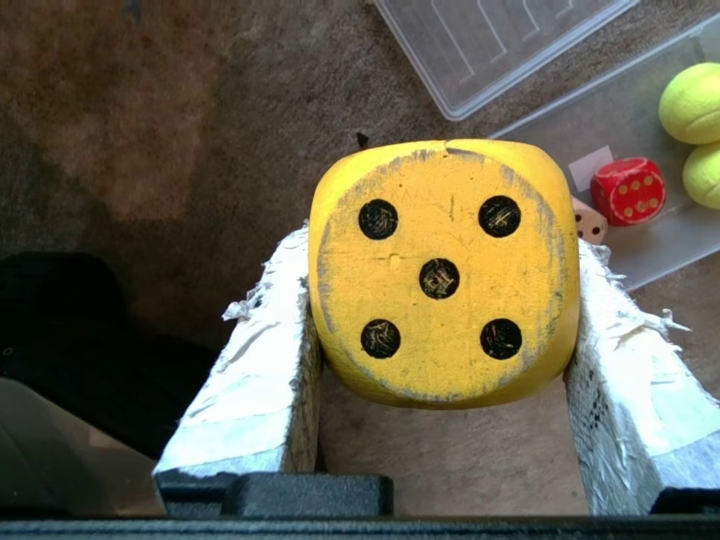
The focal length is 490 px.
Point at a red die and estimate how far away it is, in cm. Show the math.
Position in the image: (629, 192)
Edges: (620, 159), (636, 223)
Apparent span = sqrt((636 - 620)**2 + (223 - 159)**2) = 66 px
True span ~ 5.9 cm
Depth = focal length * true span / apparent span = 490 * 5.9 / 66 = 43.8 cm
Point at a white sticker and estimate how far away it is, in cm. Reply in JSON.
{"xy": [583, 167], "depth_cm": 45.8}
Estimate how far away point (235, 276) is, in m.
0.51
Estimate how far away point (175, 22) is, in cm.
42.8
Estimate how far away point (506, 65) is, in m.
0.43
